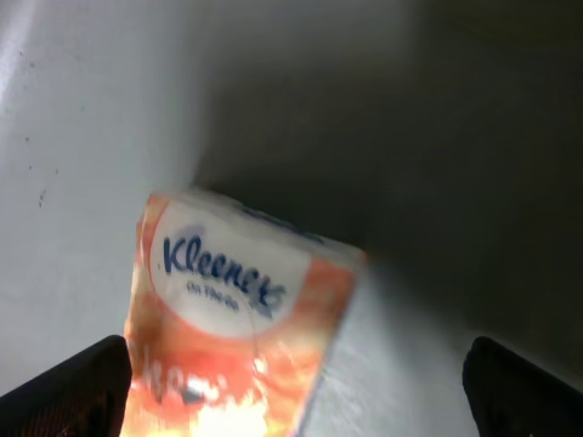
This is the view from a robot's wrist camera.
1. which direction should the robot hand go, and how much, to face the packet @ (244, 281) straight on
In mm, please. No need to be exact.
Left by 9 mm; up by 25 mm
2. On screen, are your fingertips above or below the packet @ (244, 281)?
Below
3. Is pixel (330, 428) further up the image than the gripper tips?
No
